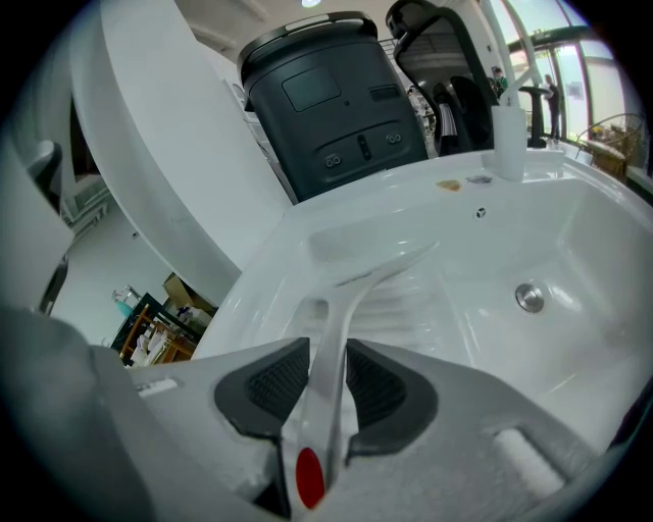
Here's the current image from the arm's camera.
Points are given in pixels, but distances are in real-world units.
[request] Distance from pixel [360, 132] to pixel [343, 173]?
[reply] 0.151 meters
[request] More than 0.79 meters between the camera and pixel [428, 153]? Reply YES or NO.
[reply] NO
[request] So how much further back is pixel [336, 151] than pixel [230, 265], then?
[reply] 0.234 meters
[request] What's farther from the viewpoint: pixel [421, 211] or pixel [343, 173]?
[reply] pixel [343, 173]
